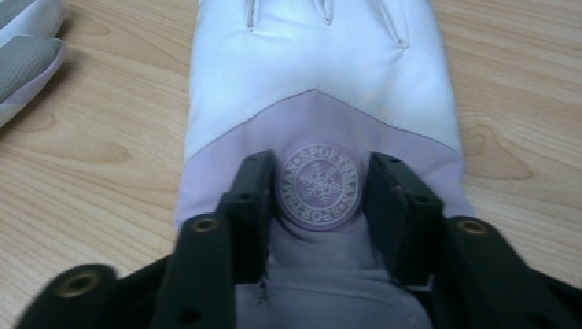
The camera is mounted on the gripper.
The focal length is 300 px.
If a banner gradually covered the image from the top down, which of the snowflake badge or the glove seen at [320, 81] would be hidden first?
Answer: the glove
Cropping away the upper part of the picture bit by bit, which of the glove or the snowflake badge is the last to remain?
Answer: the snowflake badge
